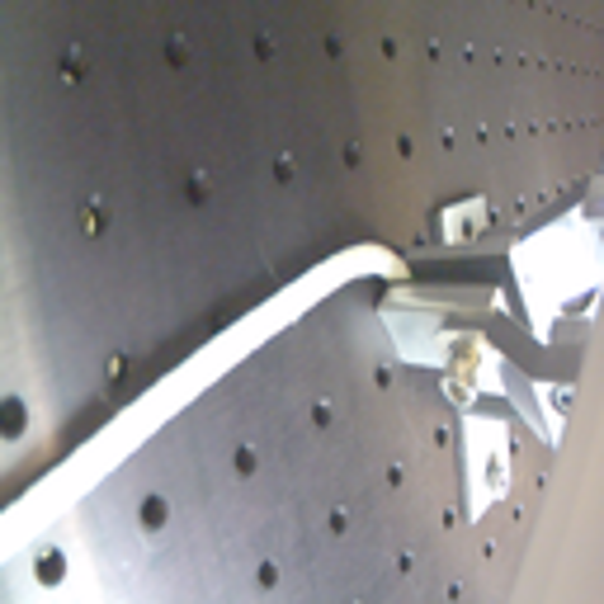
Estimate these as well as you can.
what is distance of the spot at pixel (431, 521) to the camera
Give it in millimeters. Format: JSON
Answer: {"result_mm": 157}
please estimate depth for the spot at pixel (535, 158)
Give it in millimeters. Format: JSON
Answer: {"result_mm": 210}
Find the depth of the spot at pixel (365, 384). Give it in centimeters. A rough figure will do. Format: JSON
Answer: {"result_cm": 14}
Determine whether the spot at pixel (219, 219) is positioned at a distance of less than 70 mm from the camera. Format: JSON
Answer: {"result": false}
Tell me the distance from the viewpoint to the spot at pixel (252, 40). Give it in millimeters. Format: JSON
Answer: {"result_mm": 118}
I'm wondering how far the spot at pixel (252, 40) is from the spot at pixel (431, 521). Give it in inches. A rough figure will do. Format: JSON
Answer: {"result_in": 5}
